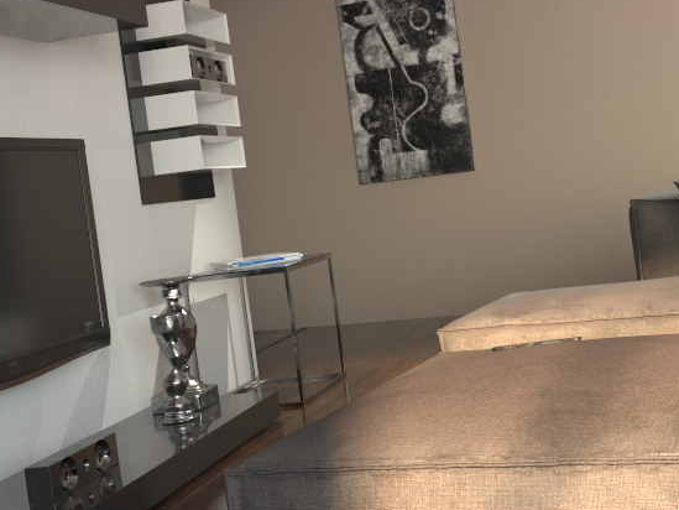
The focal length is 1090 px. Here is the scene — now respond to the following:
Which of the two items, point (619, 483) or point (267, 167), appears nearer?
point (619, 483)

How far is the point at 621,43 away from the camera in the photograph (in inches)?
234

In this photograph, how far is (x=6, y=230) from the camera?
3.28 metres

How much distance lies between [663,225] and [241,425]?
1.62 meters

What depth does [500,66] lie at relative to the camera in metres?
6.27

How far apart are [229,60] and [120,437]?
1.83 m

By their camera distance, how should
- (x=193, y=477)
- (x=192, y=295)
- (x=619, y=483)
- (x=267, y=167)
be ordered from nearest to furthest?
(x=619, y=483)
(x=193, y=477)
(x=192, y=295)
(x=267, y=167)

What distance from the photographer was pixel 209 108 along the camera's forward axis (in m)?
4.87

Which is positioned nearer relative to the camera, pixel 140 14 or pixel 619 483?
pixel 619 483

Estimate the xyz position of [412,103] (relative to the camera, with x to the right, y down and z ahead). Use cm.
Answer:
(44, -91, 650)

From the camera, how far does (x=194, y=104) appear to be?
14.5ft

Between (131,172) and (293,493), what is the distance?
2.66m

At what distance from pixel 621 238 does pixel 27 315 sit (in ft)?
12.2

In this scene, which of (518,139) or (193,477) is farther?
(518,139)

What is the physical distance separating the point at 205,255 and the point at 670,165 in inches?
105

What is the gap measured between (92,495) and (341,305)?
12.9ft

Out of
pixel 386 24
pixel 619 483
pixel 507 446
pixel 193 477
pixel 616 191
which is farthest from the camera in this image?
pixel 386 24

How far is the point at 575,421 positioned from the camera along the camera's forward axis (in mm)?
1774

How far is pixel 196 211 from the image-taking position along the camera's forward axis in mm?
4859

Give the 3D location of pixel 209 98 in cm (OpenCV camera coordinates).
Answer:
(-55, -67, 472)

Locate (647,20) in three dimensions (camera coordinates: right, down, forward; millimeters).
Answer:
(1710, -1304, 5868)

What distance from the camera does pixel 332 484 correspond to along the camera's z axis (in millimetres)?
1845

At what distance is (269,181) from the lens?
7.02 metres
